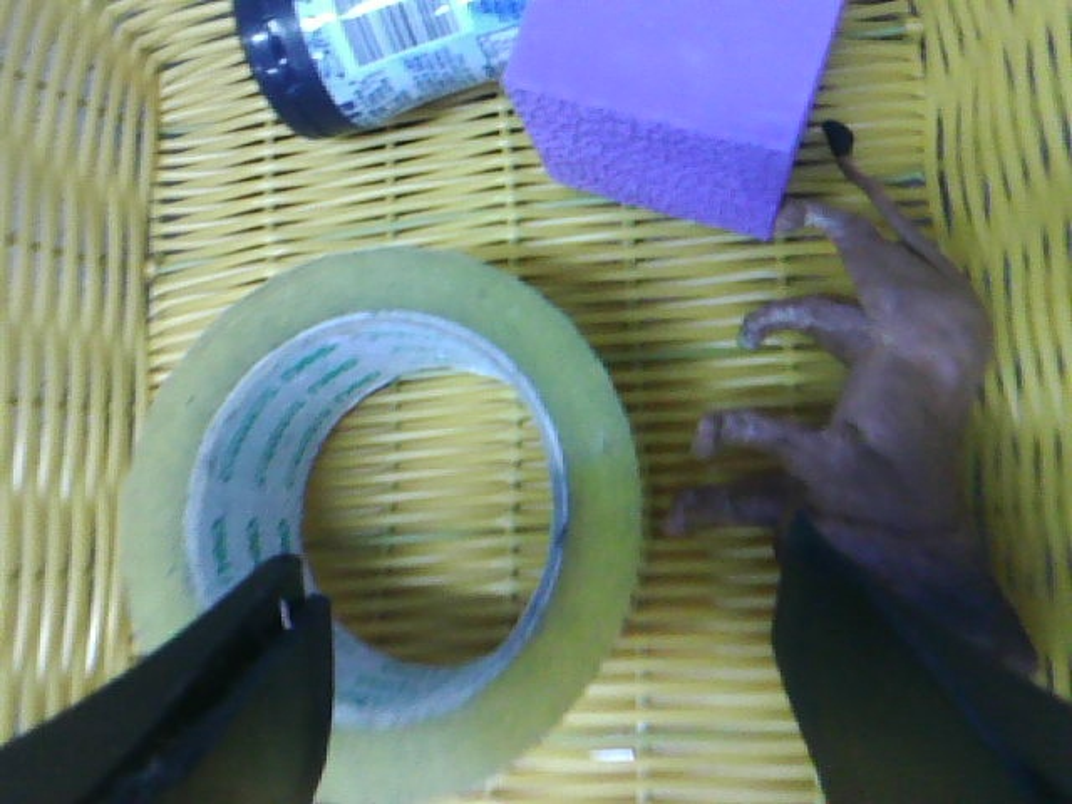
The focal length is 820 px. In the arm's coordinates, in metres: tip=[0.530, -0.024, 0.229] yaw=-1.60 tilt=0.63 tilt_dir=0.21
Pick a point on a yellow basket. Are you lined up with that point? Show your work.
Yellow basket: pixel (158, 193)
Where the gripper would land if lowered straight down: (589, 603)
Gap right in the picture ≈ -0.132 m
Gap up in the picture ≈ 0.120 m
Picture right, in the arm's axes = (cos(yaw), sin(yaw)) = (cos(-1.60), sin(-1.60)) = (-0.029, -1.000)
Picture up, in the arm's axes = (-sin(yaw), cos(yaw)) = (1.000, -0.029)
Move = gap right * picture right + gap up * picture up = -0.132 * (-0.029, -1.000) + 0.120 * (1.000, -0.029) = (0.124, 0.129) m
Goal = tip + move = (0.530, -0.024) + (0.124, 0.129) = (0.654, 0.105) m
Distance to move = sqrt(0.124^2 + 0.129^2) = 0.179 m
Lined up (within 0.02 m)? 0.179 >= 0.02, so no
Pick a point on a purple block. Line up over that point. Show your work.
Purple block: pixel (667, 108)
Where the gripper would land if lowered straight down: (589, 603)
Gap right in the picture ≈ 0.020 m
Gap up in the picture ≈ 0.095 m
Picture right, in the arm's axes = (cos(yaw), sin(yaw)) = (cos(-1.60), sin(-1.60)) = (-0.029, -1.000)
Picture up, in the arm's axes = (-sin(yaw), cos(yaw)) = (1.000, -0.029)
Move = gap right * picture right + gap up * picture up = 0.020 * (-0.029, -1.000) + 0.095 * (1.000, -0.029) = (0.094, -0.023) m
Goal = tip + move = (0.530, -0.024) + (0.094, -0.023) = (0.624, -0.047) m
Distance to move = sqrt(0.094^2 + (-0.023)^2) = 0.097 m
Lined up before moving (within 0.02 m)? 0.097 >= 0.02, so no
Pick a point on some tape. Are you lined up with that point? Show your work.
Tape: pixel (240, 422)
Where the gripper would land if lowered straight down: (589, 603)
Gap right in the picture ≈ -0.077 m
Gap up in the picture ≈ 0.040 m
Picture right, in the arm's axes = (cos(yaw), sin(yaw)) = (cos(-1.60), sin(-1.60)) = (-0.029, -1.000)
Picture up, in the arm's axes = (-sin(yaw), cos(yaw)) = (1.000, -0.029)
Move = gap right * picture right + gap up * picture up = -0.077 * (-0.029, -1.000) + 0.040 * (1.000, -0.029) = (0.042, 0.076) m
Goal = tip + move = (0.530, -0.024) + (0.042, 0.076) = (0.572, 0.052) m
Distance to move = sqrt(0.042^2 + 0.076^2) = 0.087 m
Lined up (within 0.02 m)? 0.087 >= 0.02, so no
